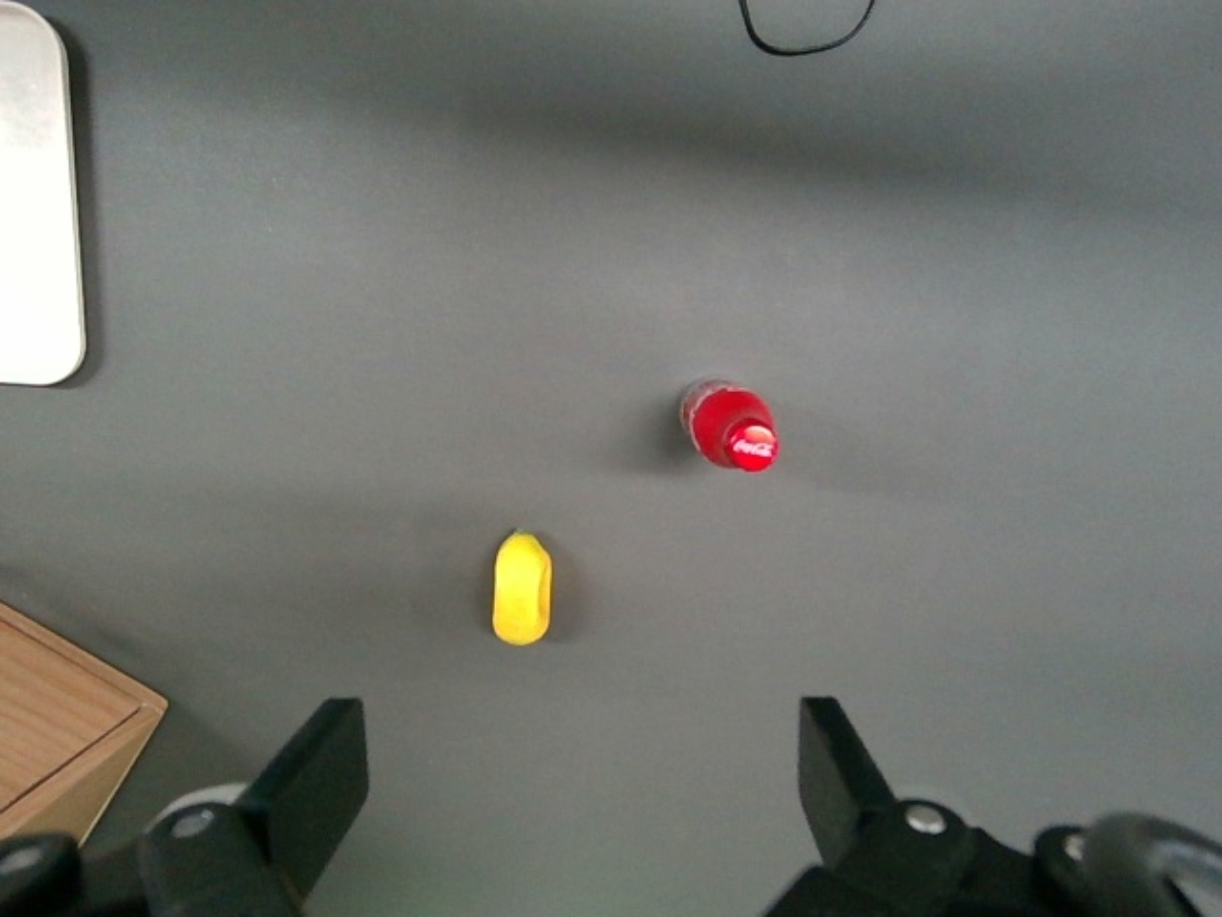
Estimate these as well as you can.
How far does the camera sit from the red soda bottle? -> Roughly 46.9 cm
